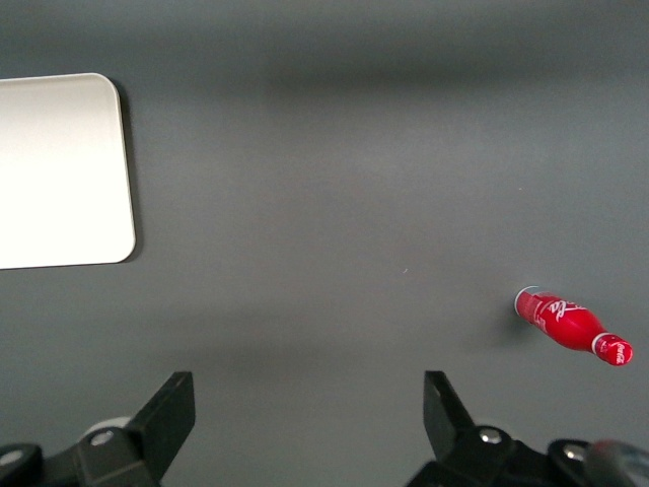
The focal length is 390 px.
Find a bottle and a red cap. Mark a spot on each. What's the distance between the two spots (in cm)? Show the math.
Bottle: pixel (566, 322), depth ≈ 43.7 cm
Red cap: pixel (611, 349), depth ≈ 37.4 cm
Gap across the image ≈ 1.5 cm
Depth gap = 43.7 - 37.4 = 6.3 cm
Total distance = √(gap across the image² + depth gap²) = √(1.5² + 6.3²) = 6.5 cm
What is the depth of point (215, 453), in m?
0.594
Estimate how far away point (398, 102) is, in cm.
53.4
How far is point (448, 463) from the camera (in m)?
0.084
